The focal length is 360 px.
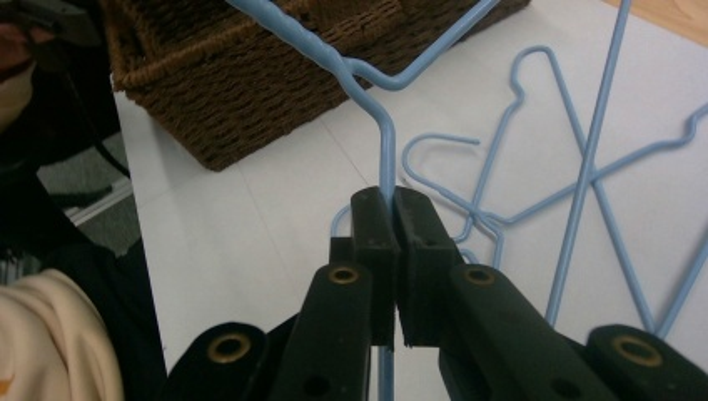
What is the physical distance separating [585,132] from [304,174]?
234 millimetres

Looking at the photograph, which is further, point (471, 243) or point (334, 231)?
point (334, 231)

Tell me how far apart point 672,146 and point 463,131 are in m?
0.149

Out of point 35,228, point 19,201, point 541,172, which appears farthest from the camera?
point 35,228

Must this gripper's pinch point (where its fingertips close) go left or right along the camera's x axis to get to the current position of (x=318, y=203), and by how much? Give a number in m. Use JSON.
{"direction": "left", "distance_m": 0.039}

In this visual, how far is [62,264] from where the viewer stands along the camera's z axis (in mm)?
414

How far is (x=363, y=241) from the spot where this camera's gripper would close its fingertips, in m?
0.035

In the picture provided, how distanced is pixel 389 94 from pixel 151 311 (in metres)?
0.328

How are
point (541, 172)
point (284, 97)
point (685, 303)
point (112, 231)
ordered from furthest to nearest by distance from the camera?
point (112, 231) → point (284, 97) → point (541, 172) → point (685, 303)

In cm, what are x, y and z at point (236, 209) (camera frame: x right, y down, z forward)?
(-10.4, 0.9, 32.4)

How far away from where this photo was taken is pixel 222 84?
288mm

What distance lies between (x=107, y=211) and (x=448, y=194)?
131.9 centimetres

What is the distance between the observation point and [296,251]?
0.950ft

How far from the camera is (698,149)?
0.260 metres

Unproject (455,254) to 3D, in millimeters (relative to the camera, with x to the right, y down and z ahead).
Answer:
(21, 11, 75)

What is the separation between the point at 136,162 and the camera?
15.11 inches

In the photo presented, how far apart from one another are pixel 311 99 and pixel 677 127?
0.967 feet

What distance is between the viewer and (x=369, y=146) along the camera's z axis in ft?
1.075

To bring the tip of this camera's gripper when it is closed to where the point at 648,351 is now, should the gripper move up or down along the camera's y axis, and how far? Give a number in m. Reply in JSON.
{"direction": "down", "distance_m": 0.016}

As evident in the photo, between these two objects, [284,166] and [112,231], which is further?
[112,231]

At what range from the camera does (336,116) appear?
0.355 m

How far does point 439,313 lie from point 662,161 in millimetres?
282

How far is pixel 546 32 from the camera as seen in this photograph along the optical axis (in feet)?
1.152

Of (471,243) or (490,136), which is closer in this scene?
(471,243)

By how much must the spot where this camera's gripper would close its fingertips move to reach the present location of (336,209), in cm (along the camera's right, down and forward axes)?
(-2.3, 0.2, 18.9)

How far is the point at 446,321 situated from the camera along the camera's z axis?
0.074 meters

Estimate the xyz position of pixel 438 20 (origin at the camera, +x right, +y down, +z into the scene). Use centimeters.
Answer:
(8.0, -16.8, 33.9)
